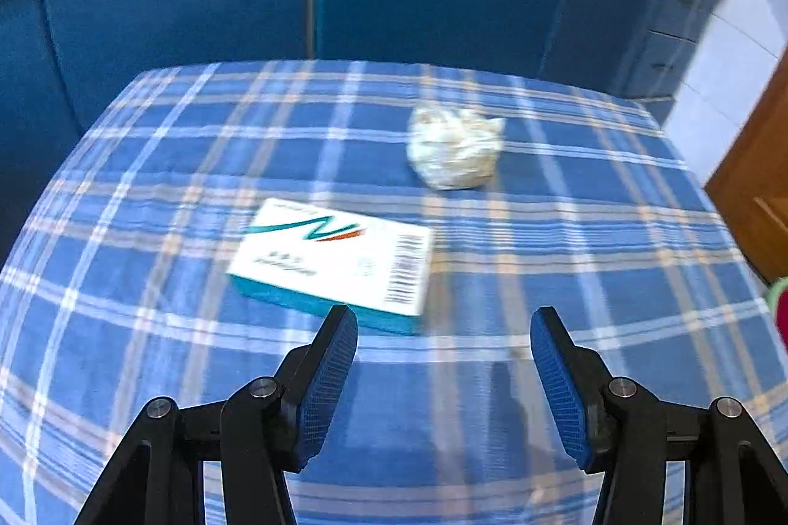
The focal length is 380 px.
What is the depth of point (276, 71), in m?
0.306
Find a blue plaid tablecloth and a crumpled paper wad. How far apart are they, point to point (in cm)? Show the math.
Blue plaid tablecloth: at (150, 177), depth ≈ 20.0 cm
Crumpled paper wad: at (454, 153), depth ≈ 20.0 cm
Difference across the image ≈ 20.8 cm
Depth difference = 20.0 - 20.0 = 0.0 cm
Distance = sqrt(difference across the image^2 + depth difference^2) = sqrt(20.8^2 + 0.0^2) = 20.8 cm
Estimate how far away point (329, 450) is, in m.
0.123
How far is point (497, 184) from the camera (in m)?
0.242
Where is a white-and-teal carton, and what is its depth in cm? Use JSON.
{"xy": [337, 266], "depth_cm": 16.1}
